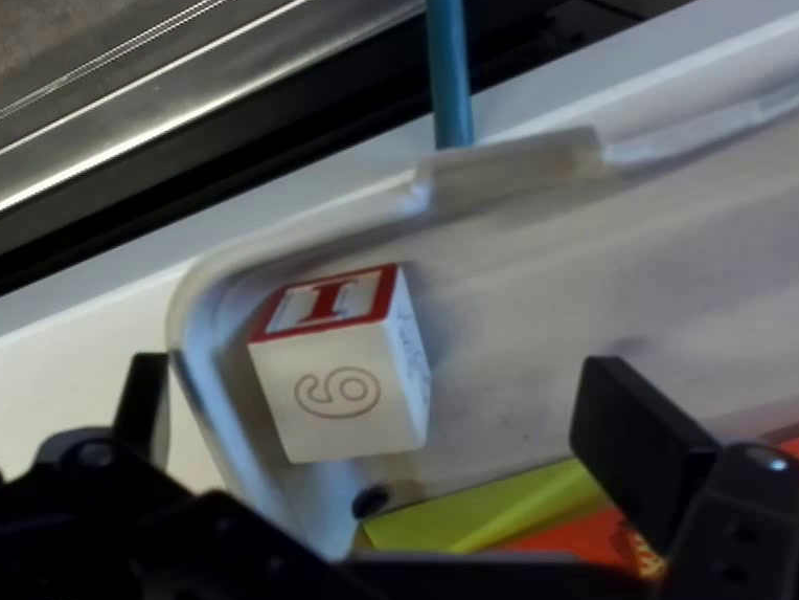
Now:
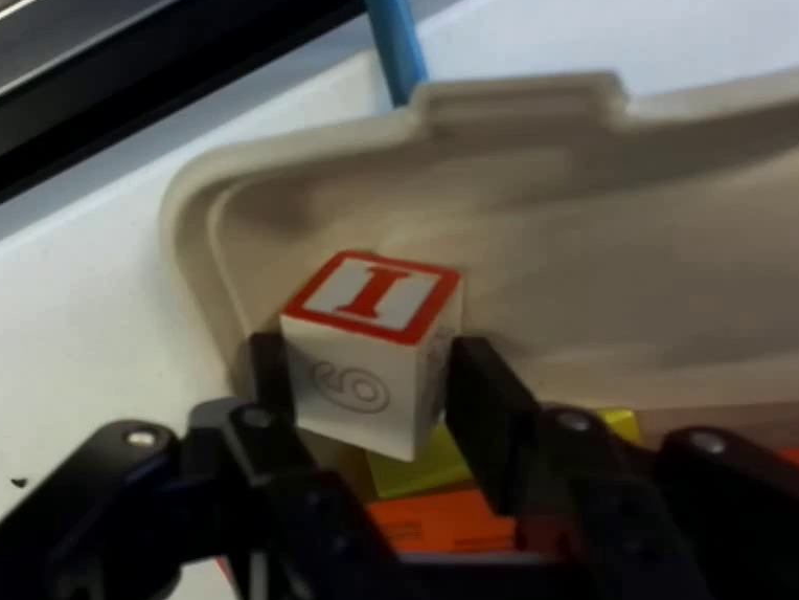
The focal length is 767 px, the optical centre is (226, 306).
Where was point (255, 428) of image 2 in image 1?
on the gripper
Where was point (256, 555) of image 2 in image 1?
on the gripper
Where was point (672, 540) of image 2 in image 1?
on the gripper
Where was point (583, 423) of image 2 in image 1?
on the gripper
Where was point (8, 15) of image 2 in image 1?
[180, 63]
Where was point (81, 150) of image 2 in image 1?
[236, 177]
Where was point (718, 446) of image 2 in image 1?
on the gripper
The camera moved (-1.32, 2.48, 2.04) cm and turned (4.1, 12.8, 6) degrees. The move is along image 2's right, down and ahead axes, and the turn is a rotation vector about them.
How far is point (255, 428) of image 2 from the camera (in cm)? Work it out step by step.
In image 1: it moves with the camera, so can't triangulate
Depth by eye ≈ 12.3 cm
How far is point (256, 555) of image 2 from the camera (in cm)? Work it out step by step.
In image 1: it moves with the camera, so can't triangulate
Depth by eye ≈ 10.6 cm
